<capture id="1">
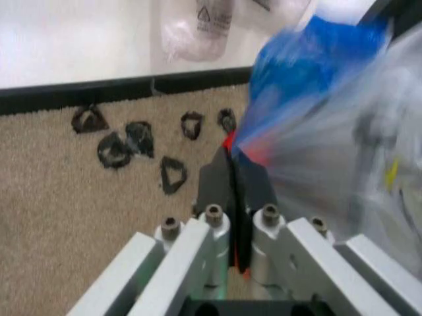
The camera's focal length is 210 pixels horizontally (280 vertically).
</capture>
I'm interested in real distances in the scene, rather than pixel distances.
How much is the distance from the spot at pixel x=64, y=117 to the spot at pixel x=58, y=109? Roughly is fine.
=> 20 millimeters or so.
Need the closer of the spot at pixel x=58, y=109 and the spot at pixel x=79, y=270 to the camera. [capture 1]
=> The spot at pixel x=79, y=270 sits closer.
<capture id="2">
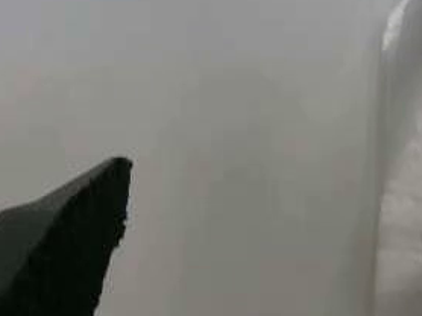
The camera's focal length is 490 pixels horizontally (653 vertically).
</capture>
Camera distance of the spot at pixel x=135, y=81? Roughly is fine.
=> Around 481 millimeters.
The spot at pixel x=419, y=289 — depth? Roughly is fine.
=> Approximately 428 millimeters.
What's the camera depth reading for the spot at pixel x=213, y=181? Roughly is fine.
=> The depth is 496 millimeters.
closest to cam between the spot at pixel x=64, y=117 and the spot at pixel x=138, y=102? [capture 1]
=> The nearer one is the spot at pixel x=64, y=117.
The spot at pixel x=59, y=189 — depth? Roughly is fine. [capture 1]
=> Somewhere near 389 millimeters.
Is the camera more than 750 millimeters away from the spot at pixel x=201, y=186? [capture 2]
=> No.
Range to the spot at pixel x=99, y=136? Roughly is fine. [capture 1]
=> Roughly 444 millimeters from the viewpoint.
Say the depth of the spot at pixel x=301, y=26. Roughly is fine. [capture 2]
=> Approximately 451 millimeters.
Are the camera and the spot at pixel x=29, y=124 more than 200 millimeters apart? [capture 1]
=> Yes.
